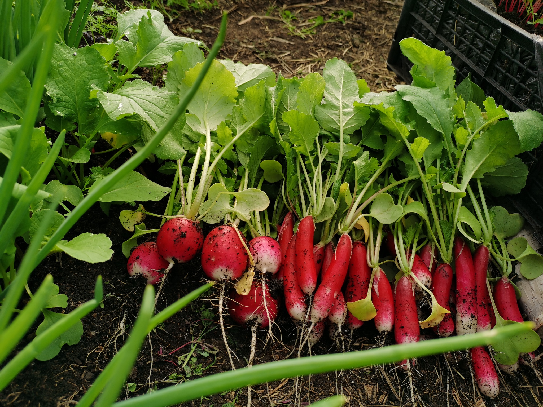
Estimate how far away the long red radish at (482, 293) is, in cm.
37.6
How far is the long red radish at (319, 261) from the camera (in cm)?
38.4
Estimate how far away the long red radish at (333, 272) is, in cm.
36.2
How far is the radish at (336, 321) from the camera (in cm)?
35.5
